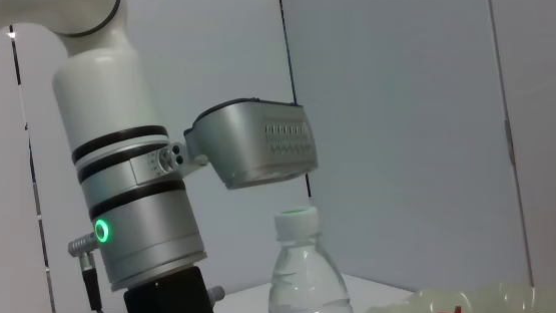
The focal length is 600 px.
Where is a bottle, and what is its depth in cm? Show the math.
Position in the image: (310, 307)
Opposite edges: (271, 291), (344, 283)
Apparent span = sqrt((344 - 271)^2 + (291 - 283)^2) = 73 px
Real span ≈ 5.2 cm
Distance from the camera = focal length * real span / apparent span = 600 * 5.2 / 73 = 42.7 cm
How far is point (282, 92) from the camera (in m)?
0.975
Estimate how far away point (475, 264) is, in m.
0.705
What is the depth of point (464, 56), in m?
0.676
